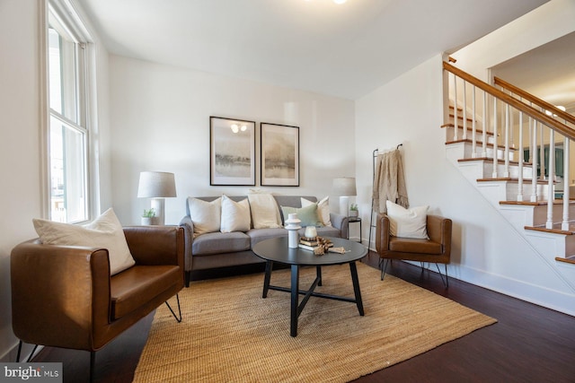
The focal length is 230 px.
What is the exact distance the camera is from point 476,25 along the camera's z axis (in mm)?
2357

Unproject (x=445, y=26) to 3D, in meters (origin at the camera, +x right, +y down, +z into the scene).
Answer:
(1.59, -1.67, 2.36)

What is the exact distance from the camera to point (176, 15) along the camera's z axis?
7.27 ft

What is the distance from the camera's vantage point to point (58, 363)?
129cm

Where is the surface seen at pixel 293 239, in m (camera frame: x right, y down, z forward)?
(0.05, 0.41, 1.97)

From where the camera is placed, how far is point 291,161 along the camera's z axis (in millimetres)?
3814

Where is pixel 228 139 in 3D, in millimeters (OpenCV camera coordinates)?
(-859, -761, 3406)

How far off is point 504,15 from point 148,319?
4114 millimetres

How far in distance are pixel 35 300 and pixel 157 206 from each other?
1593mm

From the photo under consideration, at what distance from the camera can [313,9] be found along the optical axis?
83.6 inches

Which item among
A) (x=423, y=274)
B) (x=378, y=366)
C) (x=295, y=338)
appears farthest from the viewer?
(x=423, y=274)

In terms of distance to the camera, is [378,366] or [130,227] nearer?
[378,366]

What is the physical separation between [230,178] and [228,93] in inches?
49.5

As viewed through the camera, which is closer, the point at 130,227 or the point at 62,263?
the point at 62,263

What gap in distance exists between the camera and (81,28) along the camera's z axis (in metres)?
2.21

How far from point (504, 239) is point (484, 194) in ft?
1.55

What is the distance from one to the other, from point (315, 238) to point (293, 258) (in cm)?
39

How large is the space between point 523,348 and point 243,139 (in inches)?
135

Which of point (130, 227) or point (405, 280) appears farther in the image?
point (405, 280)

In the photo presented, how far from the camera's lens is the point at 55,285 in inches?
42.8

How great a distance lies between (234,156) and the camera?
11.3 feet

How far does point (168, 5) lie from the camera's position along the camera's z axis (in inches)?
82.4

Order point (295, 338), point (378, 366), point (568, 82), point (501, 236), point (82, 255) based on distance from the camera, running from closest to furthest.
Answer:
1. point (82, 255)
2. point (378, 366)
3. point (295, 338)
4. point (501, 236)
5. point (568, 82)
